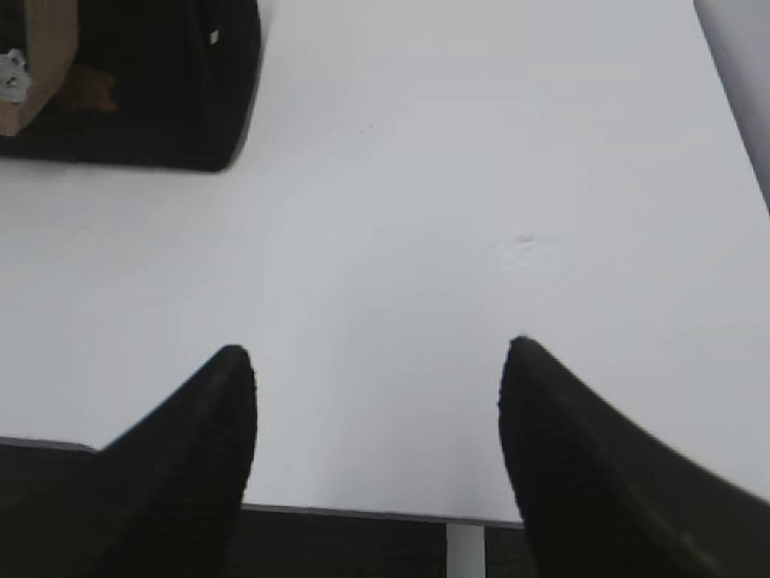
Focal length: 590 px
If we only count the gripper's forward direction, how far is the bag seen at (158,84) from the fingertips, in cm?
31.3 cm forward.
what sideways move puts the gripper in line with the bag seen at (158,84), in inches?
5.6 in to the left, roughly.
